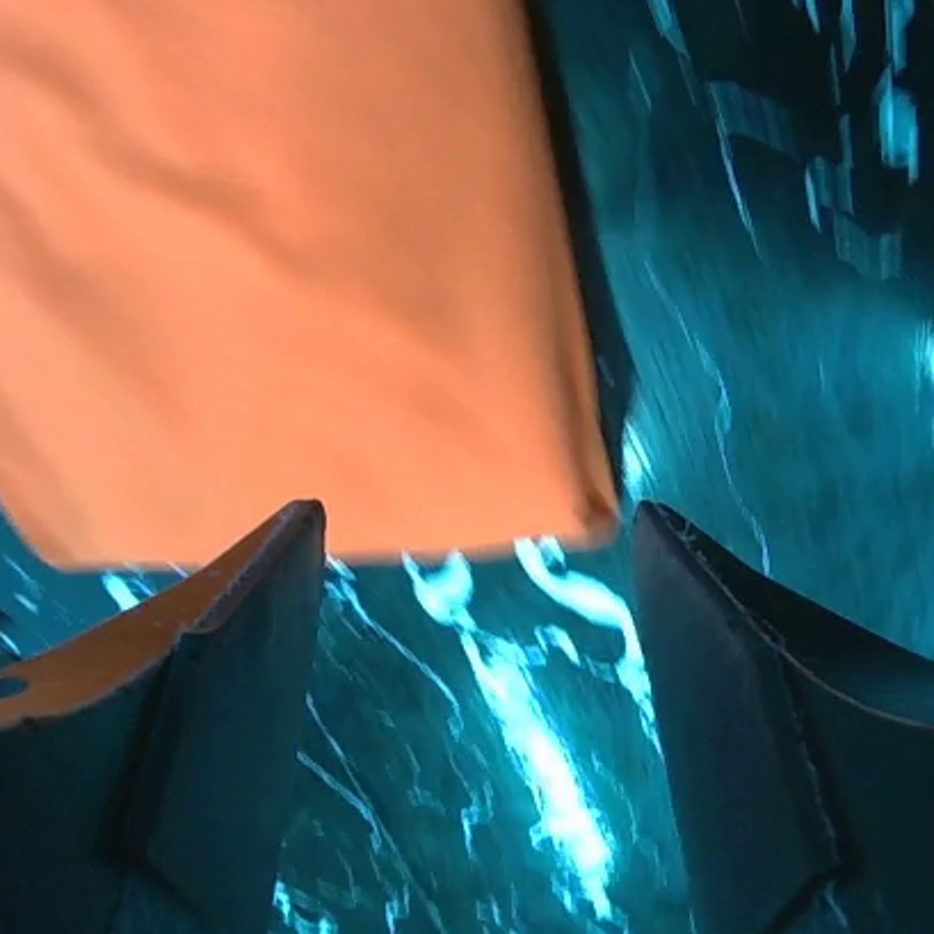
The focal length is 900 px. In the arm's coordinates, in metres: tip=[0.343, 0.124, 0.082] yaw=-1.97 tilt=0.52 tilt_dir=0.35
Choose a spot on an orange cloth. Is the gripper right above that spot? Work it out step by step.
Orange cloth: pixel (165, 140)
Where the gripper would land: (592, 349)
Gap right in the image ≈ -0.102 m
Gap up in the image ≈ 0.045 m
Image right, in the arm's axes = (cos(yaw), sin(yaw)) = (cos(-1.97), sin(-1.97)) = (-0.389, -0.921)
Image up, in the arm's axes = (-sin(yaw), cos(yaw)) = (0.921, -0.389)
Move = gap right × image right + gap up × image up = -0.102 × (-0.389, -0.921) + 0.045 × (0.921, -0.389) = (0.081, 0.076) m
Target = tip + move = (0.343, 0.124) + (0.081, 0.076) = (0.424, 0.200) m
Length of the move = √(0.081² + 0.076²) = 0.111 m
Lined up (within 0.02 m)? 0.111 ≥ 0.02, so no
